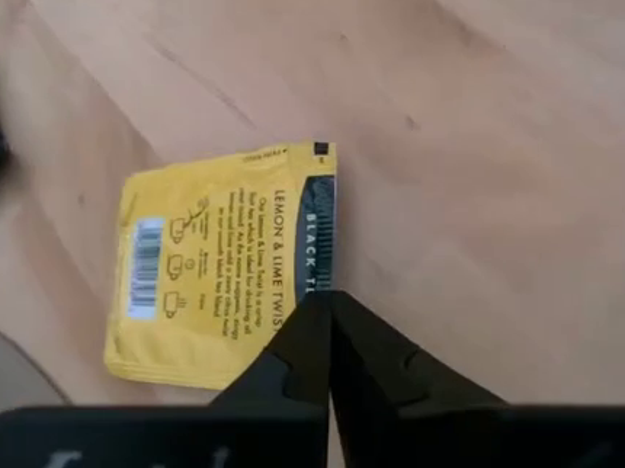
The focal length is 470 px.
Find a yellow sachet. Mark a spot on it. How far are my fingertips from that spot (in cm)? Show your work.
Where the fingertips would meet: at (329, 316), depth: about 11.0 cm
Yellow sachet: at (226, 221), depth: about 13.1 cm
Forward = object depth - fingertip depth = 13.1 - 11.0 = 2.1 cm
Right of the fingertips: about -2.7 cm
Down from the fingertips: about -2.2 cm
Distance = sqrt(forward^2 + right^2 + down^2) = sqrt(2.1^2 + (-2.7)^2 + (-2.2)^2) = 4.1 cm
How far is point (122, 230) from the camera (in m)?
0.149
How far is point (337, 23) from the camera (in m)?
0.143
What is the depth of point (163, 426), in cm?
3.5
